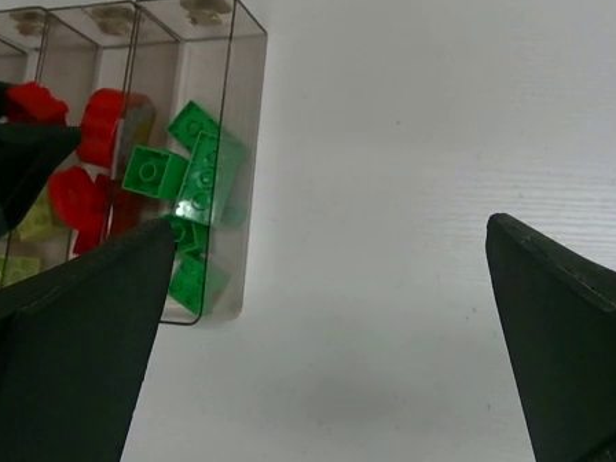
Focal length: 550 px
Operator: If the photo were read like a map with north at the top, which of the green studded plastic brick at (154,173) or the small red plastic brick at (32,102) would be further north?
Robot: the small red plastic brick
Operator: To stack the green studded plastic brick at (154,173) on top of the small red plastic brick at (32,102), which way across the picture must the green studded plastic brick at (154,173) be moved, left or right?
Robot: left
Operator: After mirroring the image left-to-right, would the small red plastic brick at (32,102) sit to the right or left of the green studded plastic brick at (154,173)?
Robot: right
